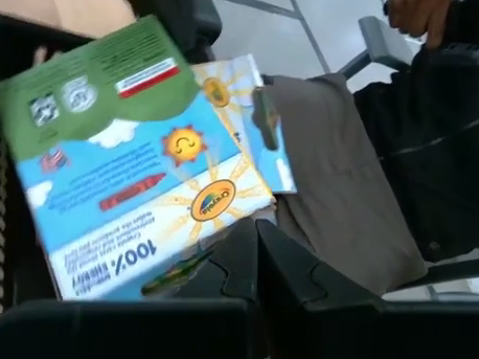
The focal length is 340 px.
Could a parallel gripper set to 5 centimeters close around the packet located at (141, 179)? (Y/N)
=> N.
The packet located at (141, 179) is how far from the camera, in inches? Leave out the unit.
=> 4.5
